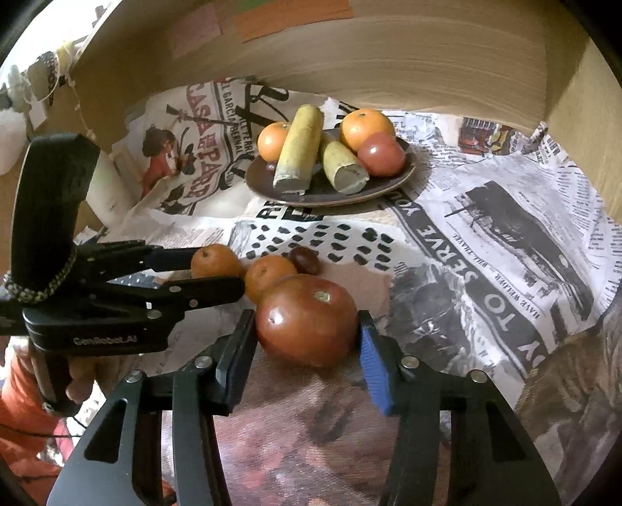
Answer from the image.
> gripper aperture needed for the big red tomato?
Roughly 4.7cm.
> Tell me which of the white roll and the big red tomato sits nearer to the lens.
The big red tomato.
